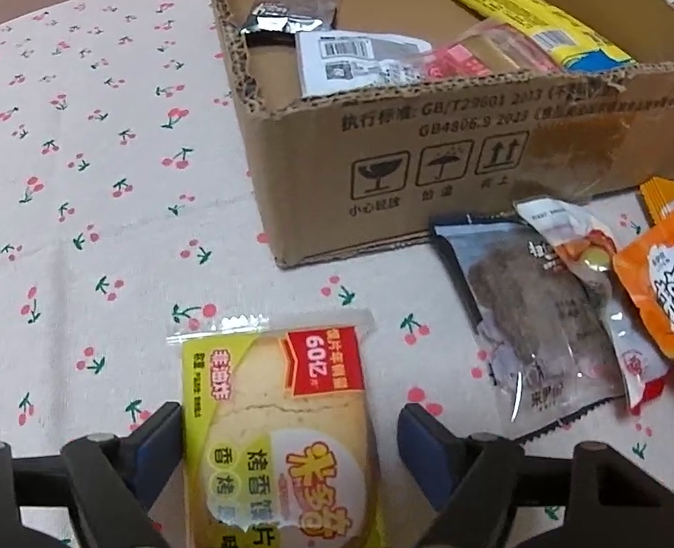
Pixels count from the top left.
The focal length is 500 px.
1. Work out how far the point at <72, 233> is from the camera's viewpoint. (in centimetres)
About 20.4 centimetres.
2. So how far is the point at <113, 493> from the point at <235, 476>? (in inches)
About 2.5 inches.
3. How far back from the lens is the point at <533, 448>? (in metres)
About 0.157 metres.
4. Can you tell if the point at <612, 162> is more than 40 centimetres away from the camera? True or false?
False.
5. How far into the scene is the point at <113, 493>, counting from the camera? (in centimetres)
About 7.1 centimetres.
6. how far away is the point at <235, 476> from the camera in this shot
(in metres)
About 0.130 metres.
